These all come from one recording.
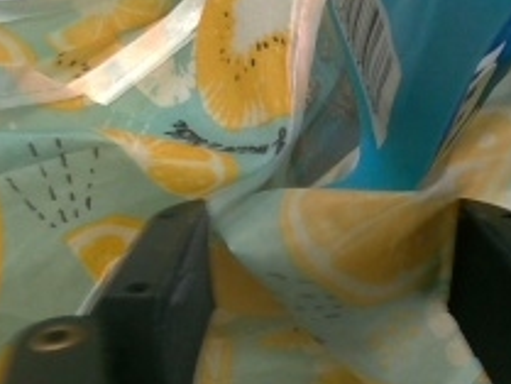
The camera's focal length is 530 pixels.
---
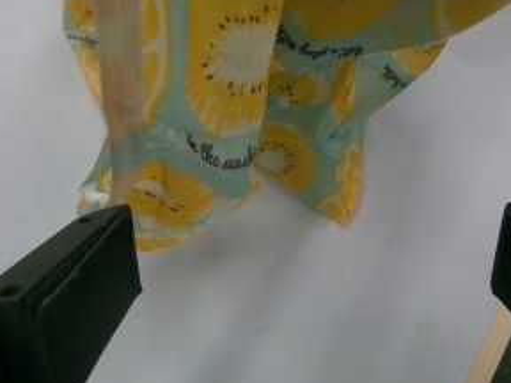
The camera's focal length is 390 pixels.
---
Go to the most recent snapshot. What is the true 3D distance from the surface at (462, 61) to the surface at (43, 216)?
30.7 centimeters

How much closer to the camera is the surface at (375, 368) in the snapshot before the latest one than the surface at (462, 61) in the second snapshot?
18.3 centimeters

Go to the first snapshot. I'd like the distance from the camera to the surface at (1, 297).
10.8 centimeters

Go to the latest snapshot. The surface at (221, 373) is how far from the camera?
19.2 centimeters

